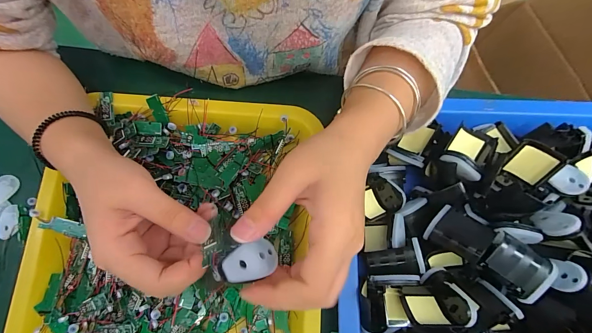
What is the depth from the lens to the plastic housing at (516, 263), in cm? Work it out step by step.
Edge pixels: (492, 242), (553, 283)
Actual size parallel to the image plane ≈ 5.5 cm
Size in the image = √((553 - 492)² + (283 - 242)²) = 73 px
Focal length ≈ 280 px
Distance from the camera = focal length × actual size / size in the image = 280 × 5.5 / 73 = 21.1 cm
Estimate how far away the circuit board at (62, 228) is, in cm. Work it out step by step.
Edge pixels: (39, 221), (86, 236)
Actual size parallel to the image plane ≈ 4.5 cm
Size in the image = √((86 - 39)² + (236 - 221)²) = 49 px
Distance from the camera = focal length × actual size / size in the image = 280 × 4.5 / 49 = 25.7 cm
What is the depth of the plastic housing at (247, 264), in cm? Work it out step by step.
Edge pixels: (216, 270), (278, 255)
Actual size parallel to the image plane ≈ 3.6 cm
Size in the image = √((278 - 216)² + (270 - 255)²) = 64 px
Distance from the camera = focal length × actual size / size in the image = 280 × 3.6 / 64 = 15.8 cm
